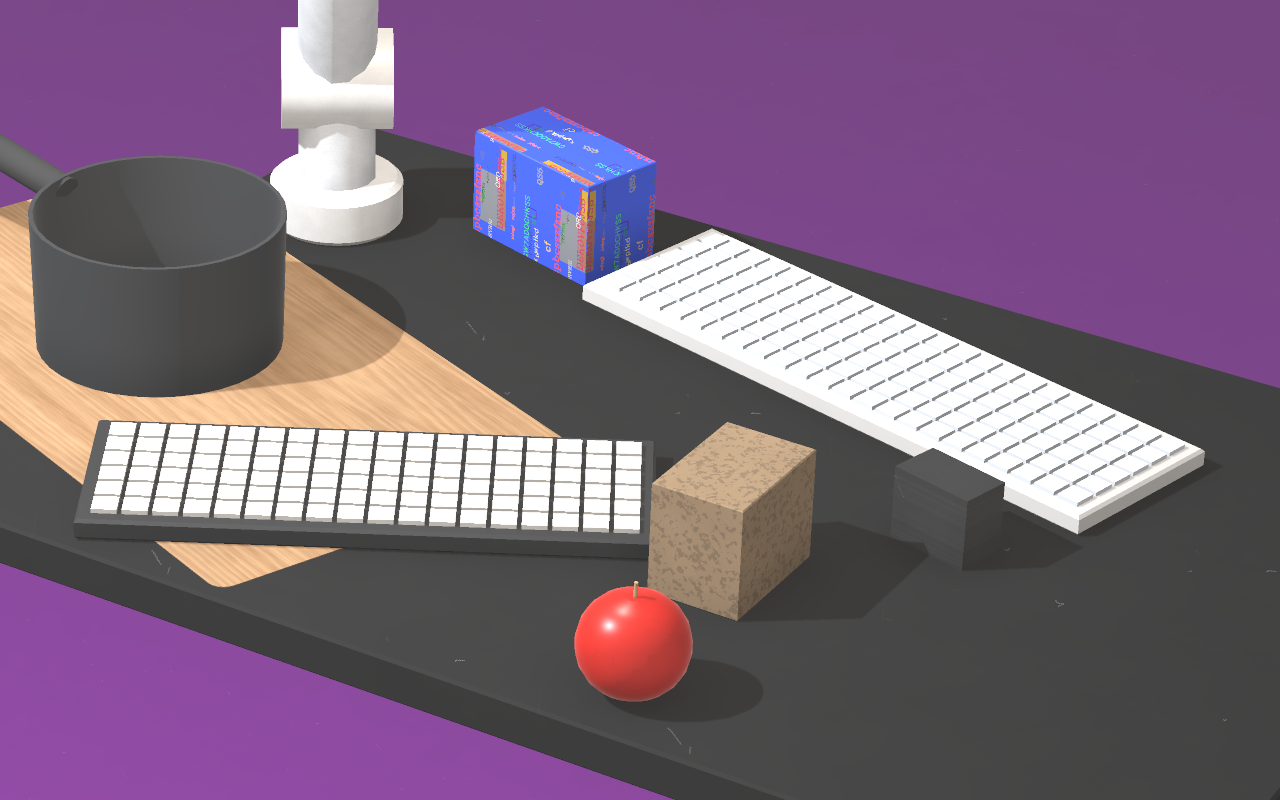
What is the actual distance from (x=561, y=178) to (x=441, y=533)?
0.395 metres

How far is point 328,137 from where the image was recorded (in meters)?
3.084

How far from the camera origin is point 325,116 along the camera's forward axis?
10.071ft

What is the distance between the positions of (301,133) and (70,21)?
7.793 feet

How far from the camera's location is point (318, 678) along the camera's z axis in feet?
13.526

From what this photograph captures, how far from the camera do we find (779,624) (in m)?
2.683

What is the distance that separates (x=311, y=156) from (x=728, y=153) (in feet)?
6.842

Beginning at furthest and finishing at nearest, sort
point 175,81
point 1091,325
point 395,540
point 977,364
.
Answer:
point 175,81 → point 1091,325 → point 977,364 → point 395,540

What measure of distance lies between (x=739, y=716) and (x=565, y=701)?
0.335ft

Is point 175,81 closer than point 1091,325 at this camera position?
No

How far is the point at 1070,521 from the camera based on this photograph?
2789mm

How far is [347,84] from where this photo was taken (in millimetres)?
3058

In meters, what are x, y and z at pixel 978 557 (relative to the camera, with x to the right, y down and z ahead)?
(0.210, 0.098, 2.754)

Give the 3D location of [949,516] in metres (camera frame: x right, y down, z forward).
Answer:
(0.191, 0.072, 2.738)

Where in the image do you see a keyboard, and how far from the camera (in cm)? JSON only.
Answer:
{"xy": [368, 489], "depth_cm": 277.9}

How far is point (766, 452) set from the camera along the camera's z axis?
271.1 centimetres

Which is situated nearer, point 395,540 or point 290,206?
point 395,540

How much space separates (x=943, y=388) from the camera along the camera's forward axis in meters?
2.919
